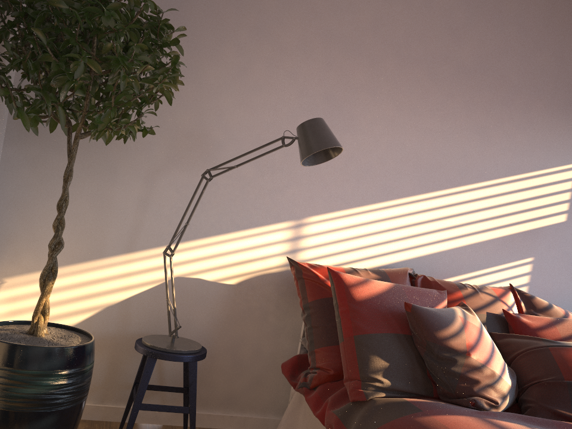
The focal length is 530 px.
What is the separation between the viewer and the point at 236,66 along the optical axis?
9.17ft

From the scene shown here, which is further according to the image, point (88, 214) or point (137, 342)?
point (88, 214)

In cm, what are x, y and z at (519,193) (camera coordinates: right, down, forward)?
(145, -13, 331)

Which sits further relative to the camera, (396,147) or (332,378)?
(396,147)

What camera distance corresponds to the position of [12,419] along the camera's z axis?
1.80 metres

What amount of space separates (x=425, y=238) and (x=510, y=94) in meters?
1.04

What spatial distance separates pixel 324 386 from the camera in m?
2.37

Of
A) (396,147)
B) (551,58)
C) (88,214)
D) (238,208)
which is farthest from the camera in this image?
(551,58)

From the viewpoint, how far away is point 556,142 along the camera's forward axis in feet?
11.1

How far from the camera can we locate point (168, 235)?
270cm

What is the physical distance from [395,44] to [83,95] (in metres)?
1.87

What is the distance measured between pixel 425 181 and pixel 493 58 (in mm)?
865

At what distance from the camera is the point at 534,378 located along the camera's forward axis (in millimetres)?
2323

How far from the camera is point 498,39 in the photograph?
3.25 metres

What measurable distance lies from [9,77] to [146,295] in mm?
1191

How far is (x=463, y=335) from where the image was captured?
230 centimetres

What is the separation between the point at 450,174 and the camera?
3.17 metres

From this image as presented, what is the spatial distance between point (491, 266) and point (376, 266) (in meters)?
0.78

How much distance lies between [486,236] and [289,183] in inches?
51.0

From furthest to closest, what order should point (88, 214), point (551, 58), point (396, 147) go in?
point (551, 58)
point (396, 147)
point (88, 214)

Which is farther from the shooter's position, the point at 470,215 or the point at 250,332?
the point at 470,215

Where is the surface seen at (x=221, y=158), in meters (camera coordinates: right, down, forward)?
(-0.34, -0.29, 2.78)

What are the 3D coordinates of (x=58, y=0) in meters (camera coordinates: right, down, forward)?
(-0.71, -0.66, 1.66)
